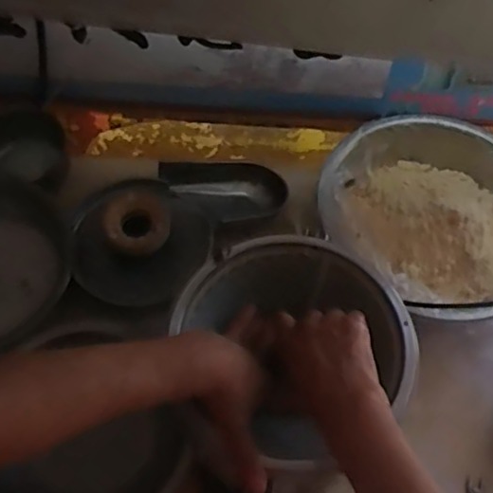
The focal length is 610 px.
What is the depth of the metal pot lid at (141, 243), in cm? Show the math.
Opposite edges: (70, 241), (211, 241)
True size ≈ 22.8 cm
Apparent size = 211 − 70 = 141 px
Distance = focal length × true size / apparent size = 610 × 22.8 / 141 = 98.6 cm
